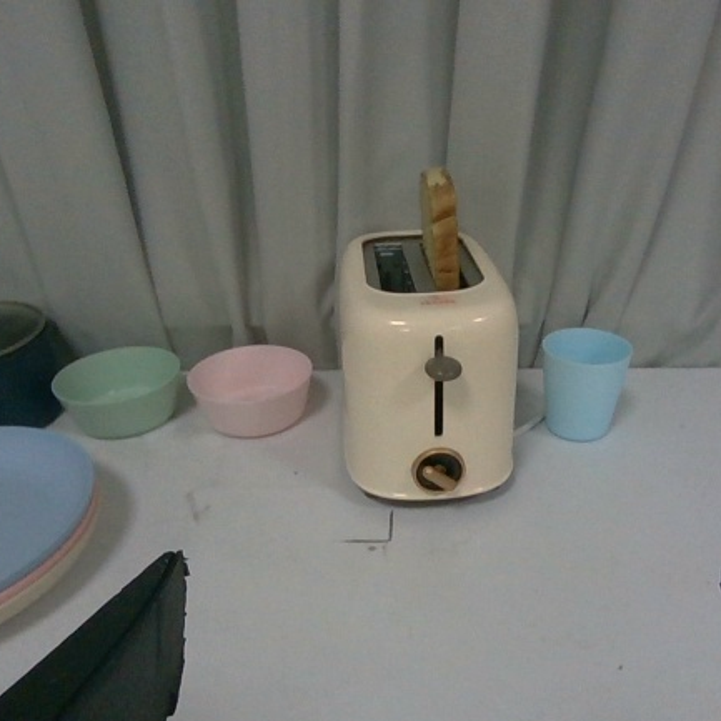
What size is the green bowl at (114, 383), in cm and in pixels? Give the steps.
True size ≈ 11.5 cm
Edges: (54, 392), (177, 392)
Size in pixels = 177 - 54 = 123 px
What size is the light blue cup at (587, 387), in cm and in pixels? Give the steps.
True size ≈ 10.3 cm
Edges: (587, 328), (587, 440)
Size in pixels = 440 - 328 = 112 px
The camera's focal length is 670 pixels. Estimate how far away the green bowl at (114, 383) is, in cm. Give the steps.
Distance = focal length * true size / size in pixels = 670 * 11.5 / 123 = 62.6 cm
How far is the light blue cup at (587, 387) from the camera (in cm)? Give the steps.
Distance = focal length * true size / size in pixels = 670 * 10.3 / 112 = 61.6 cm
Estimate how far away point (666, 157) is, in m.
0.564
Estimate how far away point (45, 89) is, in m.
0.547
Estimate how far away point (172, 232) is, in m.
0.630
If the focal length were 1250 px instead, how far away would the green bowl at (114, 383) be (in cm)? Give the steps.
Distance = focal length * true size / size in pixels = 1250 * 11.5 / 123 = 116.9 cm
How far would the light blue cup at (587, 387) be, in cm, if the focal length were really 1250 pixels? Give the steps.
Distance = focal length * true size / size in pixels = 1250 * 10.3 / 112 = 115.0 cm
